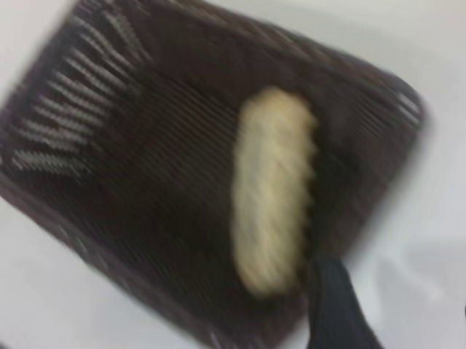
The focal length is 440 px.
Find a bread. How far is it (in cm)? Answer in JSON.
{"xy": [273, 189], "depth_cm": 30.4}
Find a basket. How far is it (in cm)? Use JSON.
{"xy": [145, 182], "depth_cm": 40.7}
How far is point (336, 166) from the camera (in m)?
0.354
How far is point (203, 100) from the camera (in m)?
0.405
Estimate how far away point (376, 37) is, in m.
0.375
